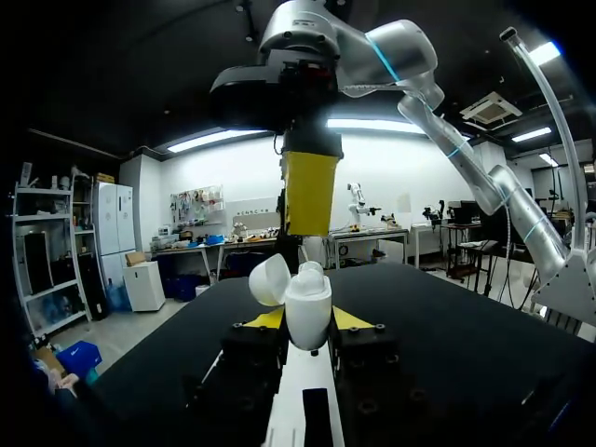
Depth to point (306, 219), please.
approx. 9 cm
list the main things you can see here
A robot arm, a gripper with yellow tips, white rounded objects, a dark tabletop, shelves, a white fridge-like cabinet, workbenches and a tool pegboard.
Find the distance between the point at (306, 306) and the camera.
approx. 9 cm
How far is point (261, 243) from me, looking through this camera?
approx. 252 cm
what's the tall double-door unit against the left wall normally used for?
It looks like a refrigerator, normally used to keep food and drinks cold.
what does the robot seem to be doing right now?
It seems to be handling the small white rounded objects between the grippers over the dark table, though the exact goal isn't clear.
